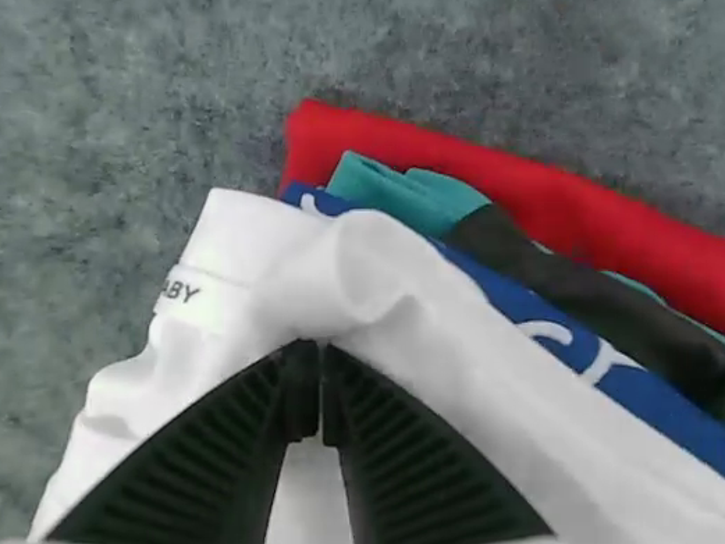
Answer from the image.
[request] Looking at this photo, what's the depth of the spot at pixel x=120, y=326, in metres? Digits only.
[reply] 0.176
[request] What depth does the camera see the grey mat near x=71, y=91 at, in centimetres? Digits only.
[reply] 16.7
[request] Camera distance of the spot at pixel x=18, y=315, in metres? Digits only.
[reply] 0.172
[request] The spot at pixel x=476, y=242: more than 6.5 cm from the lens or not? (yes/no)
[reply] yes
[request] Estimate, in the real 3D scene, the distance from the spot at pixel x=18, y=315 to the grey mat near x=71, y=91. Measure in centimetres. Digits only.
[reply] 6.2
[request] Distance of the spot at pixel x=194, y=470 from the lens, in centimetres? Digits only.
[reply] 9.3
